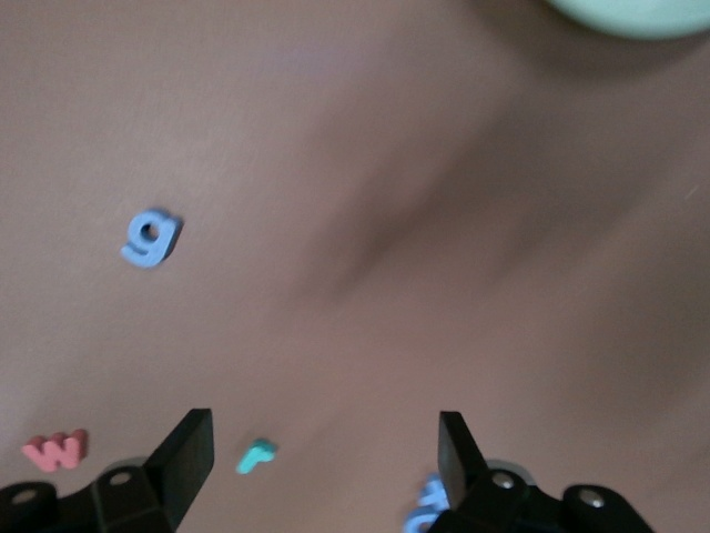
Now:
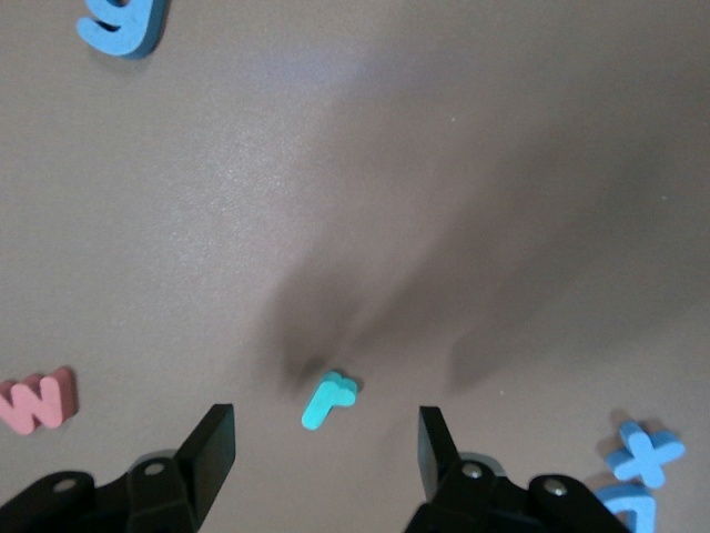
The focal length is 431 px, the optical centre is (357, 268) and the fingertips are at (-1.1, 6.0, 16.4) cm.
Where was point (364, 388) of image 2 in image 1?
[279, 450]
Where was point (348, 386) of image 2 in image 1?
[269, 449]
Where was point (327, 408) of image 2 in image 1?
[254, 462]
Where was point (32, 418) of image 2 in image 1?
[56, 462]
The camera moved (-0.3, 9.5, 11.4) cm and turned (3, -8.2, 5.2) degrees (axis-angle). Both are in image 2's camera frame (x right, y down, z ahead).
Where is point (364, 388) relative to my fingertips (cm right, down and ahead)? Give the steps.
In image 1: (279, 450)
Lens distortion: small
Without the rotation = (279, 450) rotated by (-3, 8.2, -5.2) degrees = (358, 478)
Disparity in y = 478 − 388 = 90 px
Pixels from centre = 478 − 268 = 210 px
Depth = (focal length × move down − pixels from centre × move ahead) / disparity = (431 × 9.5 − 210 × 11.4) / 90 = (4094.5 − 2394) / 90 = 1700.5 / 90 = 18.9 cm
Right of the camera = (x − centre x) × depth / focal length = (364 − 357) × 18.9 / 431 = 0.3 cm
Down from the camera = (y − centre y) × depth / focal length = (388 − 268) × 18.9 / 431 = 5.3 cm
Offset = (right, down, depth) − fingertips = (0.3, 5.3, 18.9) − (-1.1, 6.0, 16.4) = (1.4, -0.7, 2.5) cm
Would the fingertips close on that exact spot? no
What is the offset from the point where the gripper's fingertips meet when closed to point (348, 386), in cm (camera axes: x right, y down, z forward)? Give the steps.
In image 1: (269, 449)
Lens distortion: small
Without the rotation = (269, 449) rotated by (-3, 8.2, -5.2) degrees = (348, 478)
Disparity in y = 478 − 386 = 92 px
Pixels from centre = 478 − 268 = 210 px
Depth = (focal length × move down − pixels from centre × move ahead) / disparity = (431 × 9.5 − 210 × 11.4) / 92 = (4094.5 − 2394) / 92 = 1700.5 / 92 = 18.5 cm
Right of the camera = (x − centre x) × depth / focal length = (348 − 357) × 18.5 / 431 = -0.4 cm
Down from the camera = (y − centre y) × depth / focal length = (386 − 268) × 18.5 / 431 = 5.1 cm
Offset = (right, down, depth) − fingertips = (-0.4, 5.1, 18.5) − (-1.1, 6.0, 16.4) = (0.7, -0.9, 2.1) cm
Would the fingertips close on that exact spot? no
